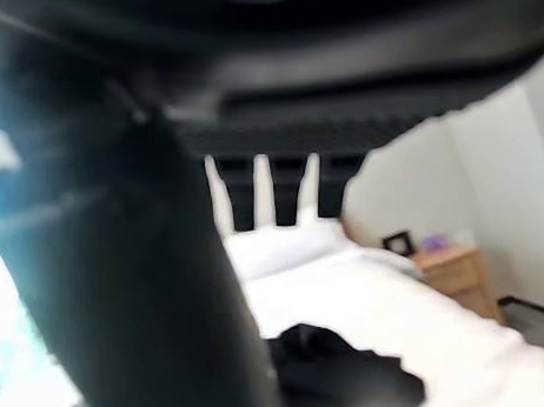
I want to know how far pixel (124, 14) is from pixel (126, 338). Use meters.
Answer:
0.050
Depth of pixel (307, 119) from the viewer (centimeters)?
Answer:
6.6
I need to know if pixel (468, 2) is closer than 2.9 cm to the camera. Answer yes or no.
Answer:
No
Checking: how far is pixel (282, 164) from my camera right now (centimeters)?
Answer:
10.3
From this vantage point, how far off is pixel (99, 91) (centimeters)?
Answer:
5.7
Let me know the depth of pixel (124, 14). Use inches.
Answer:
2.0
